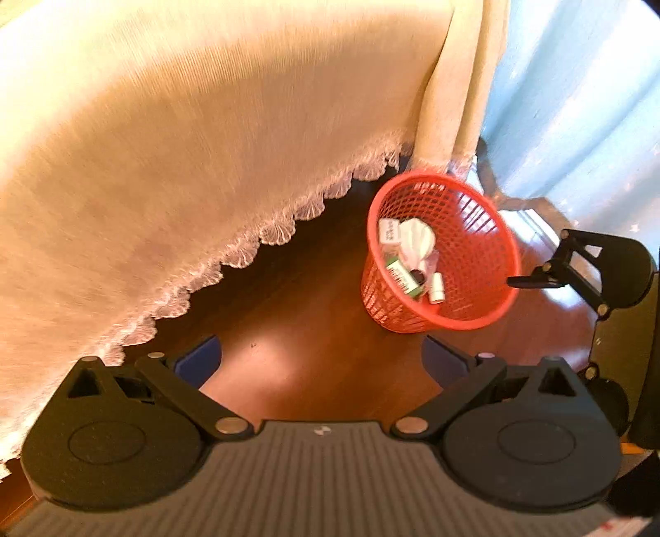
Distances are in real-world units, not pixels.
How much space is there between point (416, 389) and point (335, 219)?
0.29 metres

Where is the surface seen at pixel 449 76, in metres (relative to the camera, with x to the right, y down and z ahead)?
(0.143, -0.223, 0.272)

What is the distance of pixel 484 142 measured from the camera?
495 millimetres

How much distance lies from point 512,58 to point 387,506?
56.1cm

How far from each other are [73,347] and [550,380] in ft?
1.24

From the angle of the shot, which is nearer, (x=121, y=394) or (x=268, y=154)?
(x=121, y=394)

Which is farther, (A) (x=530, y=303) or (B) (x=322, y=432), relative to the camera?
(A) (x=530, y=303)

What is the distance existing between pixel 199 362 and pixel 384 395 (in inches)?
14.03

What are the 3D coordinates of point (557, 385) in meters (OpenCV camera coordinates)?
(0.076, 0.036, 0.072)

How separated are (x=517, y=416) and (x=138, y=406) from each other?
0.307 feet

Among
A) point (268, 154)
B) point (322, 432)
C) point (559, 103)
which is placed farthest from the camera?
point (559, 103)

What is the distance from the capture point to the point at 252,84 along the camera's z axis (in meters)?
0.17

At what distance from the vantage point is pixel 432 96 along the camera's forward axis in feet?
0.98

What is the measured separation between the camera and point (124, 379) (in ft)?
0.26

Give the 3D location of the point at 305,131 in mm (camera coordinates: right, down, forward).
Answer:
(-16, -122, 242)

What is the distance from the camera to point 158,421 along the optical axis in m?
0.06

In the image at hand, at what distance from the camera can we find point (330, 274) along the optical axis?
0.45 metres

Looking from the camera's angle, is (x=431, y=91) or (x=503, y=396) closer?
(x=503, y=396)

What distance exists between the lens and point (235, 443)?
0.06 metres

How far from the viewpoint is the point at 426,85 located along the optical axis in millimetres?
298

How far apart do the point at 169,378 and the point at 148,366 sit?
0.01 metres

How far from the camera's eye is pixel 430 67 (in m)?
0.28

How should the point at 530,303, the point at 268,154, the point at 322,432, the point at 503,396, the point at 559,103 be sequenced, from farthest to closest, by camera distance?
the point at 530,303 > the point at 559,103 > the point at 268,154 > the point at 503,396 > the point at 322,432
